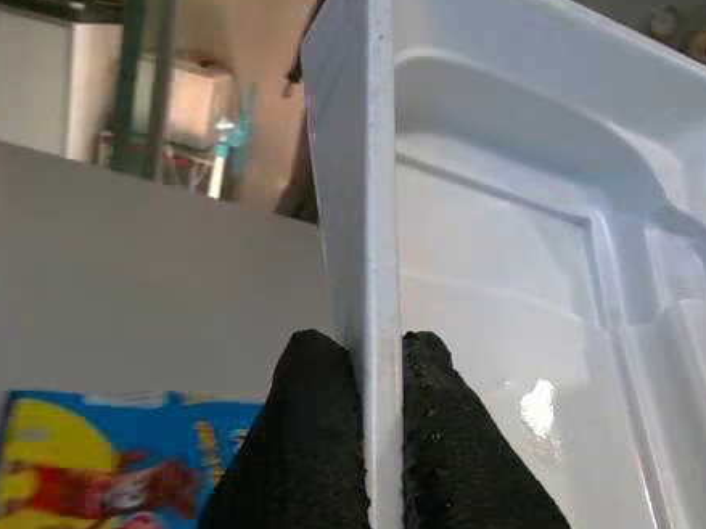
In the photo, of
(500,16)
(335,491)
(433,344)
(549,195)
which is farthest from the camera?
(549,195)

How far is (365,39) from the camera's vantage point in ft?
0.360

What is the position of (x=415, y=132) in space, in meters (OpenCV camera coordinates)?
(0.014, -0.030, 0.155)

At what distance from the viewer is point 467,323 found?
13.8cm

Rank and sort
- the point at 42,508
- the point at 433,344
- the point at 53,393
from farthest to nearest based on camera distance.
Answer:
the point at 53,393 > the point at 42,508 > the point at 433,344

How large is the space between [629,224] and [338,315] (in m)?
0.118

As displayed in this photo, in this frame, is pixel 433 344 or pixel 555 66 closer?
pixel 433 344

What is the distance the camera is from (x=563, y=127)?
0.164 m

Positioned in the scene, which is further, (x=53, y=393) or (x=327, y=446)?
(x=53, y=393)

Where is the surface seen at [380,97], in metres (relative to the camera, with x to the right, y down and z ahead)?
(0.004, -0.026, 0.103)

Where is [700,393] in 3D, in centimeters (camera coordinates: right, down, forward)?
(7.7, 2.9, 15.0)

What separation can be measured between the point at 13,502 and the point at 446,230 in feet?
0.609

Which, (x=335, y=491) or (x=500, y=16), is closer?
(x=335, y=491)

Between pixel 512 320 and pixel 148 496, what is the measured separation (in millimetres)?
166

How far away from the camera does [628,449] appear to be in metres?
0.144

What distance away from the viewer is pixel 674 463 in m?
0.145

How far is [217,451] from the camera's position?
26.6 centimetres

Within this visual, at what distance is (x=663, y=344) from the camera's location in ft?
0.515

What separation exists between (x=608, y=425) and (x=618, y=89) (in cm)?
7.8

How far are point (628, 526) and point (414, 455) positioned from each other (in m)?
0.088

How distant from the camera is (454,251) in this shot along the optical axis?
0.147 meters

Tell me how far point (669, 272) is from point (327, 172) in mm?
101

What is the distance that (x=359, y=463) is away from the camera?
6.4 cm
